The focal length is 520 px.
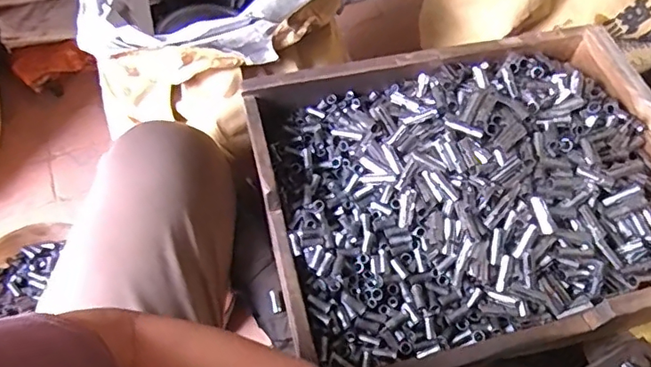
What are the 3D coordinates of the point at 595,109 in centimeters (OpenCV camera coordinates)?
(30.0, -8.2, 56.9)

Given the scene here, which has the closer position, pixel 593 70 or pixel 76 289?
pixel 76 289

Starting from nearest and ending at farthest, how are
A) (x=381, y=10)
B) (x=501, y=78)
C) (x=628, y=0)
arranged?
(x=501, y=78) < (x=628, y=0) < (x=381, y=10)

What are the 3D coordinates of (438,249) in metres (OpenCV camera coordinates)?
(0.119, 0.069, 0.546)

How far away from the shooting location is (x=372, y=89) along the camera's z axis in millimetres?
644

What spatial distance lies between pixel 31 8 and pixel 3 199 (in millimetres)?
366

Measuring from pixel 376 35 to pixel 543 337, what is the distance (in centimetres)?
97.6

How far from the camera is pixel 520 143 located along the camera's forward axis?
548mm

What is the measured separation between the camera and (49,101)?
109.3 cm

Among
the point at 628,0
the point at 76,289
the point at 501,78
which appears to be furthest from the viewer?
the point at 628,0

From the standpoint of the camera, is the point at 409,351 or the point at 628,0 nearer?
the point at 409,351

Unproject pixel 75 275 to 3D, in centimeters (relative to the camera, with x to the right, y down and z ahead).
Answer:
(-22.4, 8.2, 47.7)

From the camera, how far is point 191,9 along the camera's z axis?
0.872 meters

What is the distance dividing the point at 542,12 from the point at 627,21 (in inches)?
5.43

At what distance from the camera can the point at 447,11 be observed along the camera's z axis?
36.82 inches

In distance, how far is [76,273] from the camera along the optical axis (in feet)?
1.567

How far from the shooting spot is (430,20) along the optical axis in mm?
996

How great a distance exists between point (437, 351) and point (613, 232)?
8.80 inches

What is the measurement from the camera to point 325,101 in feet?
2.094

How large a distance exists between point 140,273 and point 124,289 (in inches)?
0.80

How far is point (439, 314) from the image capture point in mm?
522

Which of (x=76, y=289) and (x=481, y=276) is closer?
(x=76, y=289)

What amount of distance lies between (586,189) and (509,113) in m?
0.113
